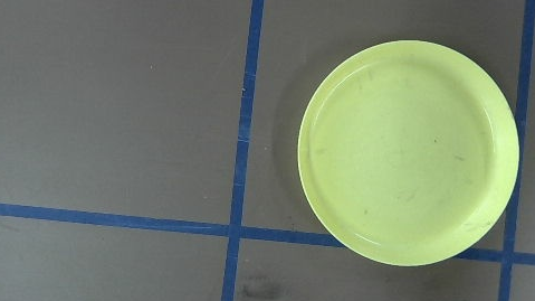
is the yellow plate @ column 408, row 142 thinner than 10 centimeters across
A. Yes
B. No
B.
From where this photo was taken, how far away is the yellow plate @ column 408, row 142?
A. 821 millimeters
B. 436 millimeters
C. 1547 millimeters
B.
